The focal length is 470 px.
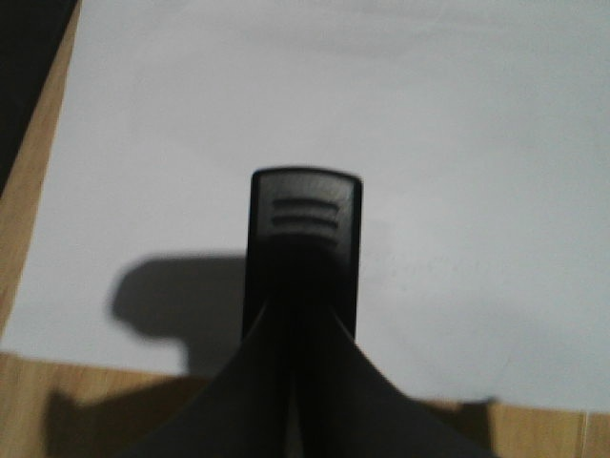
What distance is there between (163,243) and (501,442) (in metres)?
0.159

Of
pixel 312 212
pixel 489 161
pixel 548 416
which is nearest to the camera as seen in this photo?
pixel 312 212

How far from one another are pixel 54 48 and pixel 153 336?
0.148 meters

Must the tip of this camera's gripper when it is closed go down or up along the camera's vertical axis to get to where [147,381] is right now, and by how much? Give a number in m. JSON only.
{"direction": "down", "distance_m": 0.041}

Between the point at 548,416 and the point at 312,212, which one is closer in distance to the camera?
the point at 312,212

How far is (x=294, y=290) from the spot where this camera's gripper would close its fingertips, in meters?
0.011

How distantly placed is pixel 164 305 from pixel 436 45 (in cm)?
17.2

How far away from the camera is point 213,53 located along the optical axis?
231 millimetres

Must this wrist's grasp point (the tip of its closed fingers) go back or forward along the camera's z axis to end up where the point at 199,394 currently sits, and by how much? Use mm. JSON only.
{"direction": "back", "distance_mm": 46}

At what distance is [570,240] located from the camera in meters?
0.199

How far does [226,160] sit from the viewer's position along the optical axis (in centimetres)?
21.7

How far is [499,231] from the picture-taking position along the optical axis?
20.1cm

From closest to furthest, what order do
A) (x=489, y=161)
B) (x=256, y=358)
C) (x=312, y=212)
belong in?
(x=256, y=358) < (x=312, y=212) < (x=489, y=161)

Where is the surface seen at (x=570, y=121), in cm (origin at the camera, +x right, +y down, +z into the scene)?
(12.3, -3.9, 21.1)

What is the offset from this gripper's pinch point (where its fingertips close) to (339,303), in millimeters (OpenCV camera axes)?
(13, -4, 10)

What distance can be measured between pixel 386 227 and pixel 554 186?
0.074m

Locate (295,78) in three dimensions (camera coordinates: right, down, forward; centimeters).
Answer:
(0.1, -6.2, 22.4)

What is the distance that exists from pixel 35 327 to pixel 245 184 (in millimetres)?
109

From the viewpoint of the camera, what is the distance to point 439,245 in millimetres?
201

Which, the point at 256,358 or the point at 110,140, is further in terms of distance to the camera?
the point at 110,140

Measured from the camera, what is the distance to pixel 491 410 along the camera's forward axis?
0.186m

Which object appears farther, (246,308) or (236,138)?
(236,138)

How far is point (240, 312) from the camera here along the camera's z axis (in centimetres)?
19.6

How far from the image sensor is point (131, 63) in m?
0.233

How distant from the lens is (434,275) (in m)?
0.198

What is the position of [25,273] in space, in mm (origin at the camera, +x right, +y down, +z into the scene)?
(-119, 29, 211)

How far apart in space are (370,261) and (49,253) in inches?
5.61
